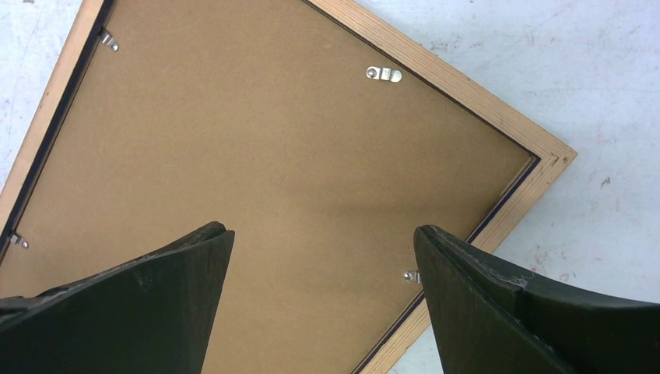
Operator: What distance separates the board near (273, 156) from the camera, in millimeters? Number only.
Robot: 245
Operator: Distance of pixel (229, 336) from the lens, in millimeters? Number only.
Robot: 282
Operator: whether pixel (204, 174) is farther from the viewer than pixel (115, 277)
Yes or no?
Robot: Yes
Operator: Compute the depth of pixel (180, 200) in camera coordinates. Measure in millimeters. Number only.
Robot: 269
